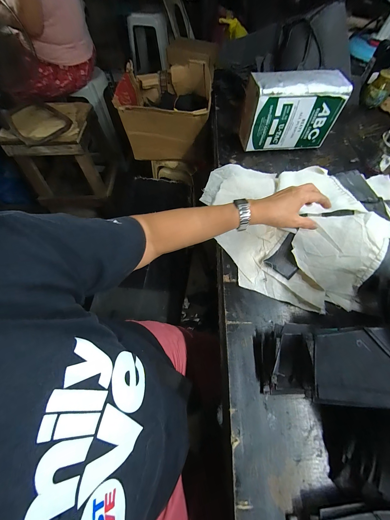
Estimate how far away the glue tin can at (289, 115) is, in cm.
56.2
